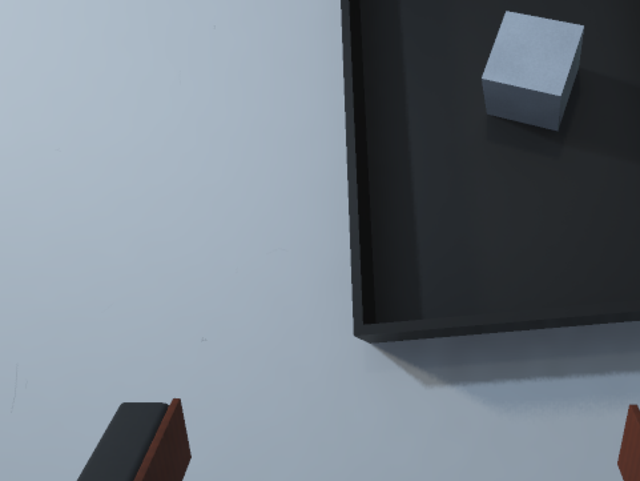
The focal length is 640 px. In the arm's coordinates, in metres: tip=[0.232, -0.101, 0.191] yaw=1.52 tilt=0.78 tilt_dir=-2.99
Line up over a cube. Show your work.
Cube: pixel (532, 69)
Spot straight below the gripper: (461, 425)
Error right in the picture ~ 0.032 m
Error up in the picture ~ 0.125 m
Picture right, in the arm's axes = (cos(yaw), sin(yaw)) = (cos(1.52), sin(1.52)) = (0.051, 0.999)
Picture up, in the arm's axes = (-sin(yaw), cos(yaw)) = (-0.999, 0.051)
Move = error right * picture right + error up * picture up = 0.032 * (0.051, 0.999) + 0.125 * (-0.999, 0.051) = (-0.123, 0.038) m
New position = tip + move = (0.232, -0.101) + (-0.123, 0.038) = (0.109, -0.063) m
Distance to move = sqrt((-0.123)**2 + 0.038**2) = 0.129 m
Lined up already (within 0.02 m)? 0.129 >= 0.02, so no
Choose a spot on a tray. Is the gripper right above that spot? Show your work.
Tray: pixel (502, 181)
Spot straight below the gripper: (461, 425)
Error right in the picture ~ 0.018 m
Error up in the picture ~ 0.093 m
Picture right, in the arm's axes = (cos(yaw), sin(yaw)) = (cos(1.52), sin(1.52)) = (0.051, 0.999)
Picture up, in the arm's axes = (-sin(yaw), cos(yaw)) = (-0.999, 0.051)
Move = error right * picture right + error up * picture up = 0.018 * (0.051, 0.999) + 0.093 * (-0.999, 0.051) = (-0.092, 0.023) m
New position = tip + move = (0.232, -0.101) + (-0.092, 0.023) = (0.140, -0.078) m
Distance to move = sqrt((-0.092)**2 + 0.023**2) = 0.095 m
Lined up (within 0.02 m)? 0.095 >= 0.02, so no
